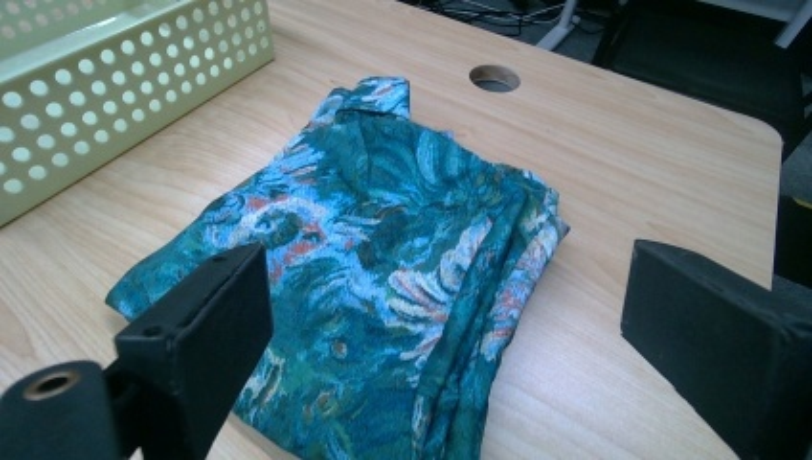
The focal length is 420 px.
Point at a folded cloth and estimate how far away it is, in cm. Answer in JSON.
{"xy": [383, 278], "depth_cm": 23.8}
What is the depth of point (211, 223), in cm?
24.0
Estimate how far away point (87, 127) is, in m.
0.282
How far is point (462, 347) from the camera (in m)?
0.205
